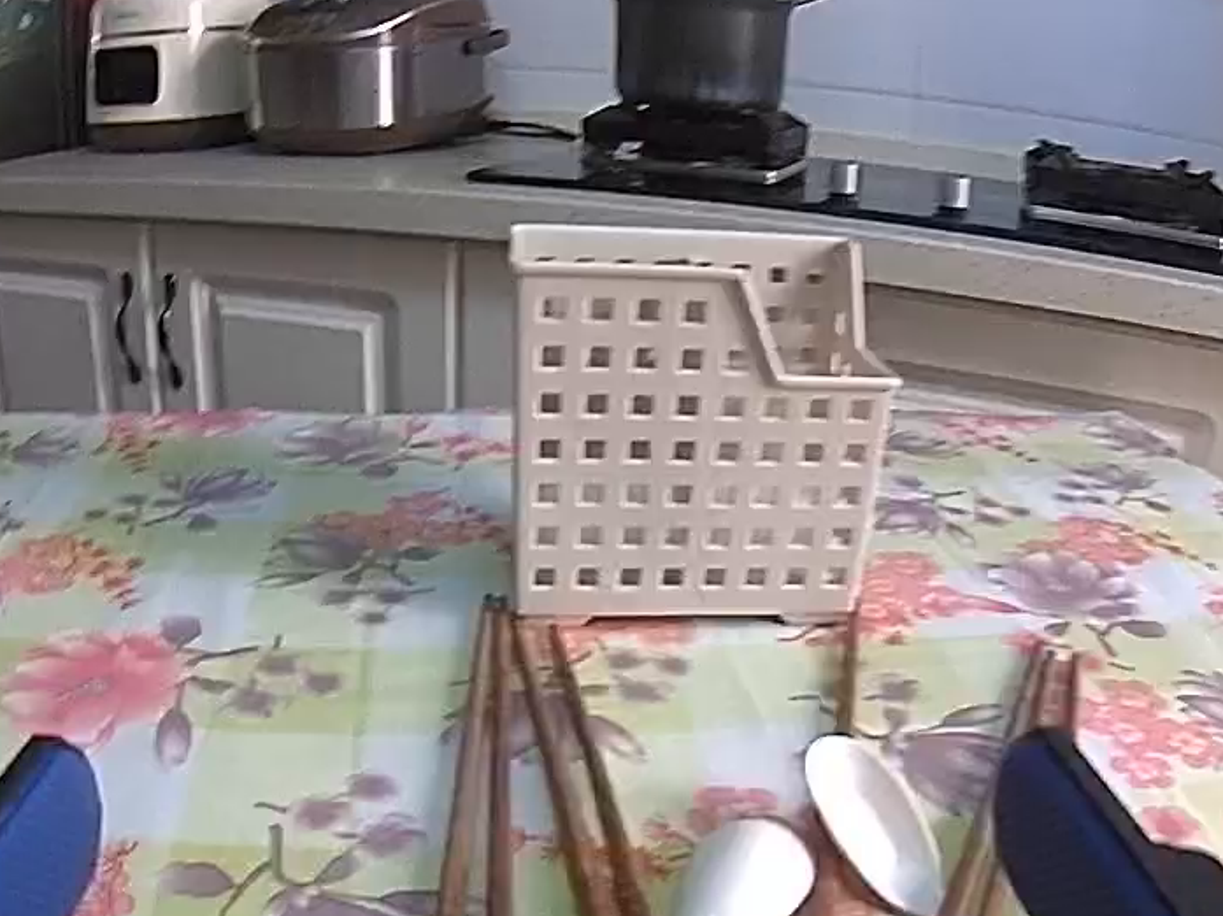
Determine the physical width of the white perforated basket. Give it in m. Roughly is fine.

The white perforated basket: about 0.14 m.

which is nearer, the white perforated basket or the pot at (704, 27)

Looks like the white perforated basket.

